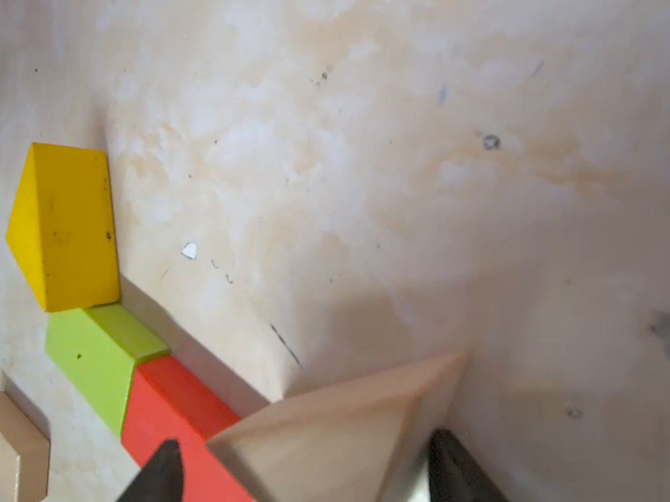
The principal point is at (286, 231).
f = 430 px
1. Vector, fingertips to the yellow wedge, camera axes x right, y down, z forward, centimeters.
[-8.5, -5.0, 6.4]
